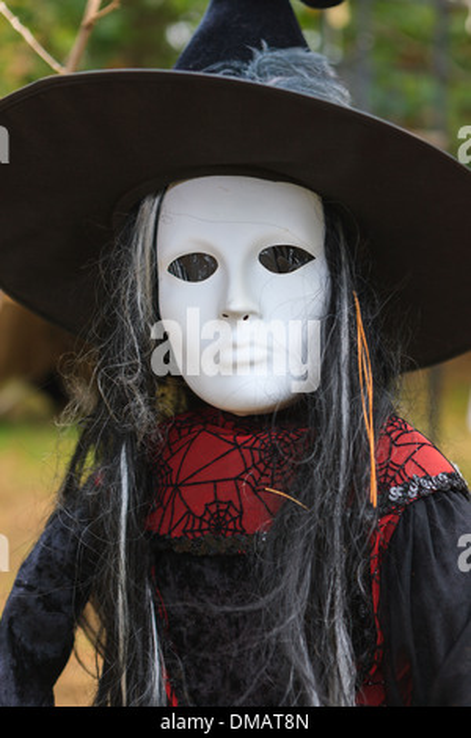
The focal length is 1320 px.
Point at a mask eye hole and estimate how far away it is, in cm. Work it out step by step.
Position in the image: (284, 258)
Edges: (259, 259), (314, 258)
Size in the image = √((314 − 259)² + (259 − 258)²) = 55 px
Physical size ≈ 5.1 cm
Distance from the camera = focal length × physical size ÷ size in the image = 1320 × 5.1 ÷ 55 = 122.4 cm
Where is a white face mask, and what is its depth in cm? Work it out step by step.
Position in the image: (242, 289)
Edges: (233, 176), (255, 412)
Size in the image = √((255 − 233)² + (412 − 176)²) = 237 px
Physical size ≈ 21.9 cm
Distance from the camera = focal length × physical size ÷ size in the image = 1320 × 21.9 ÷ 237 = 122.0 cm
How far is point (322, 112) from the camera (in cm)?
112.2
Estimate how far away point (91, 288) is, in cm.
141.6
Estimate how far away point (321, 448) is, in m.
1.234
